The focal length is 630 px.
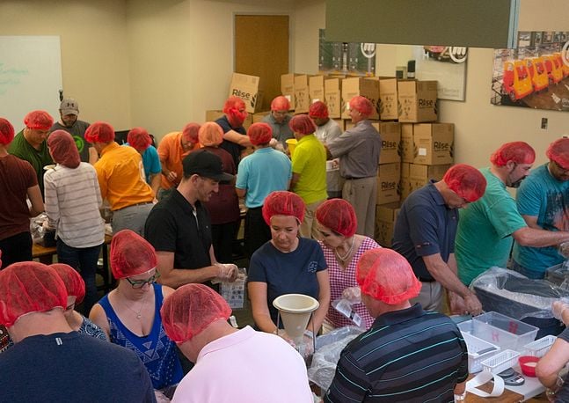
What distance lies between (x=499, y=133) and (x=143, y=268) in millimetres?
4682

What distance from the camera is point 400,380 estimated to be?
2.01m

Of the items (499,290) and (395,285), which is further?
(499,290)

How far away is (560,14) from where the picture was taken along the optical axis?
18.1ft

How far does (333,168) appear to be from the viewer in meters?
6.59

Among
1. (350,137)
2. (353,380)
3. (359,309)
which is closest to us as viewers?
(353,380)

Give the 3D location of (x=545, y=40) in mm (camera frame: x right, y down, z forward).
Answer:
(2348, -1443, 5668)

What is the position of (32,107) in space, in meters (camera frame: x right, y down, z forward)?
(-3.28, -1.22, 8.20)

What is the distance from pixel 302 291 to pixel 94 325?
3.41ft

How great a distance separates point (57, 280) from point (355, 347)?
3.17 feet

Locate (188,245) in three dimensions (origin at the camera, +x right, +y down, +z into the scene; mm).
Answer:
(-482, 223, 3168)

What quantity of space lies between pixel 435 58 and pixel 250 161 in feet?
9.09

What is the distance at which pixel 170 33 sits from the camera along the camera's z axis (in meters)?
8.28

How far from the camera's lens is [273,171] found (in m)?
5.21

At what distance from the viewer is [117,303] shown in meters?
2.54

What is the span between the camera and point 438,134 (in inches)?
259

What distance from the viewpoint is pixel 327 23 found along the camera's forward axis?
1.66 metres

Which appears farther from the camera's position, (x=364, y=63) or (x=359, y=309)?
(x=364, y=63)

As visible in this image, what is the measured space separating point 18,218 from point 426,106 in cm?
428

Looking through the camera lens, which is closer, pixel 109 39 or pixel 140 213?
pixel 140 213

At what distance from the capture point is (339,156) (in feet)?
20.9

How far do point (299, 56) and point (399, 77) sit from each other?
199cm

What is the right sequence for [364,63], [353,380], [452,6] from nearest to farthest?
1. [452,6]
2. [353,380]
3. [364,63]
